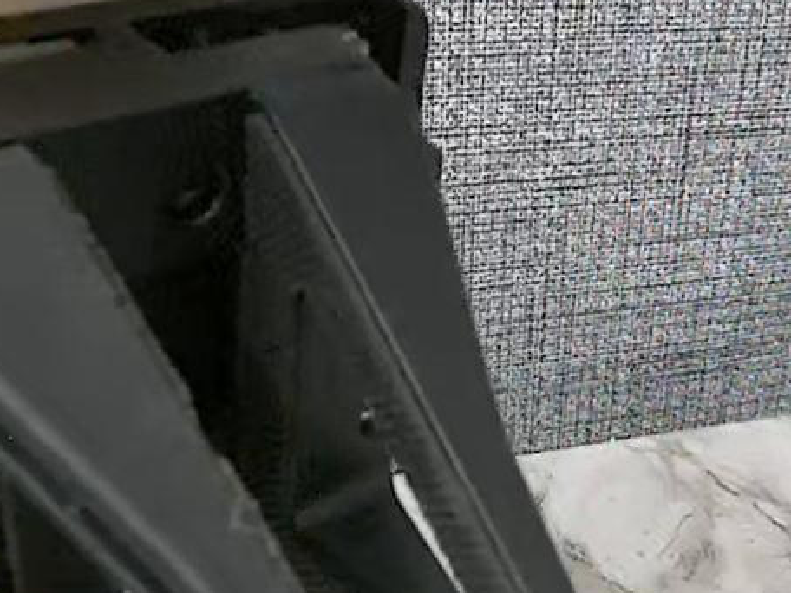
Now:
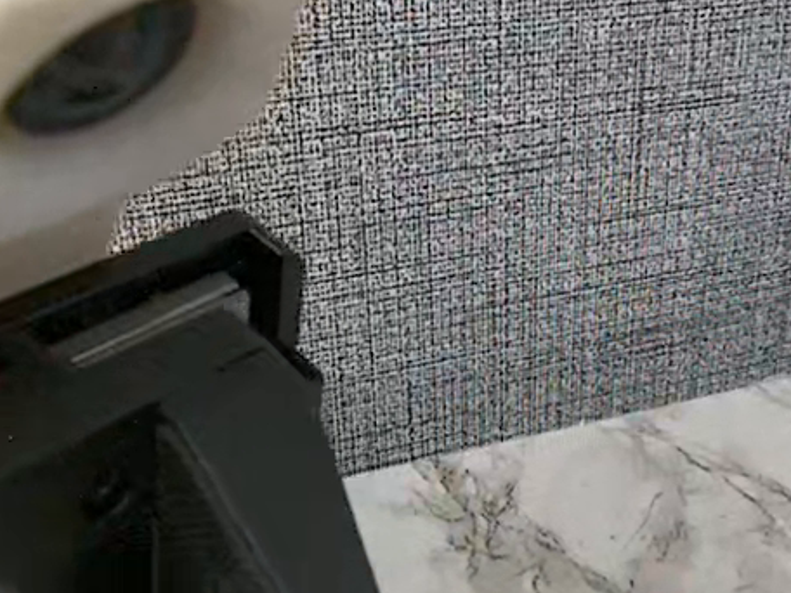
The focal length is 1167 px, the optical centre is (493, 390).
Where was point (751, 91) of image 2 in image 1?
out of view
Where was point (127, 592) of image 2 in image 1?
moved
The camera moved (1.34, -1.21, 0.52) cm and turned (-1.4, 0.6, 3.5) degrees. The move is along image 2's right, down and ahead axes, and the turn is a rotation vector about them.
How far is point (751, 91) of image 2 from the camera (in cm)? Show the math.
Match in image 1: out of view, so can't triangulate
Estimated depth ≈ 79.4 cm
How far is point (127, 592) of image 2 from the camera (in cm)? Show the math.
Match in image 1: it moved, so can't triangulate
Estimated depth ≈ 16.5 cm
